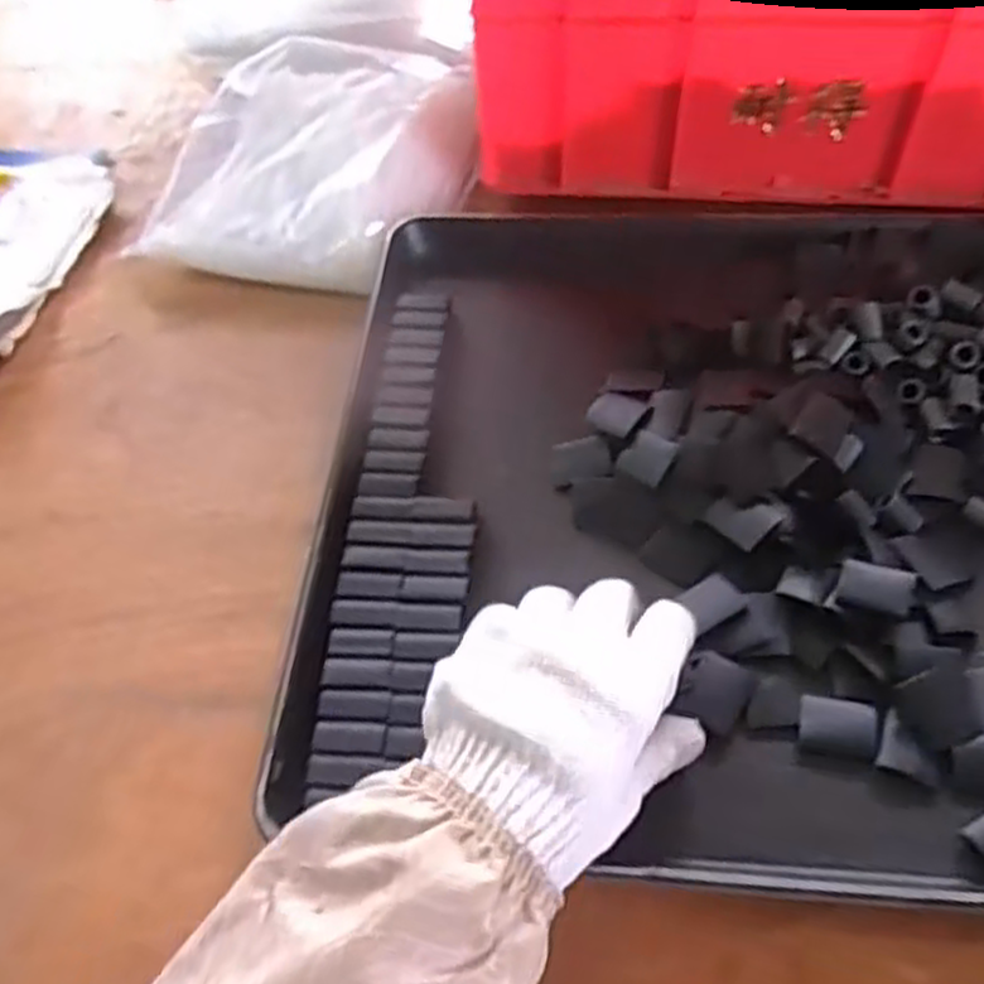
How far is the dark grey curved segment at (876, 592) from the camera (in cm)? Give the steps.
Edge pixels: (837, 579), (916, 597)
Real size ≈ 3.7 cm
Size in pixels = sqrt((916 - 837)^2 + (597 - 579)^2) = 81 px
Focal length ≈ 940 px
Depth = focal length * real size / size in pixels = 940 * 3.7 / 81 = 42.9 cm
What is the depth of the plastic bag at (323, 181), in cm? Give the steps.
Edge pixels: (172, 170), (476, 170)
Real size ≈ 20.8 cm
Size in pixels = 476 - 172 = 304 px
Depth = focal length * real size / size in pixels = 940 * 20.8 / 304 = 64.3 cm
